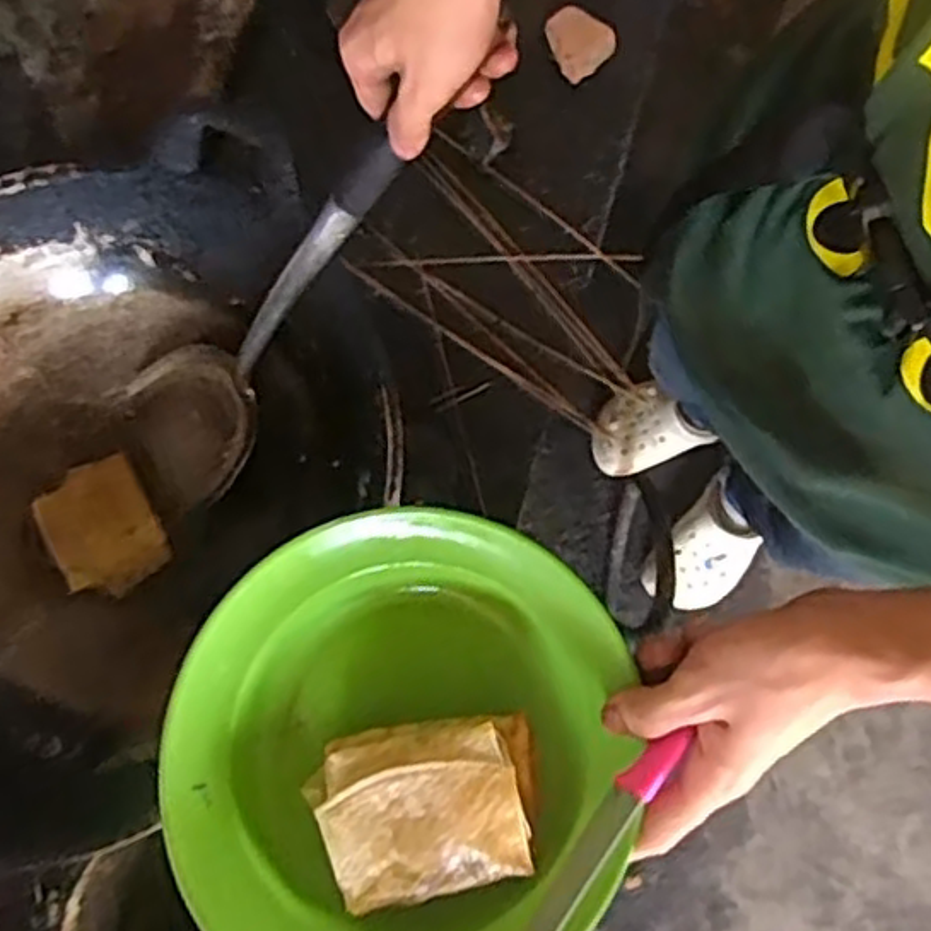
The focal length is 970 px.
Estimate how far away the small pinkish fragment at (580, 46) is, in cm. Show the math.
Opposite edges: (556, 11), (598, 72)
True size ≈ 7.6 cm
Size in the image = √((598 - 556)² + (72 - 11)²) = 74 px
Depth = focal length · true size / size in the image = 970 · 7.6 / 74 = 99.6 cm
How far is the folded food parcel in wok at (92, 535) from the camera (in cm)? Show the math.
Opposite edges: (69, 471), (132, 589)
True size ≈ 10.2 cm
Size in the image = √((132 - 69)² + (589 - 471)²) = 134 px
Depth = focal length · true size / size in the image = 970 · 10.2 / 134 = 73.8 cm
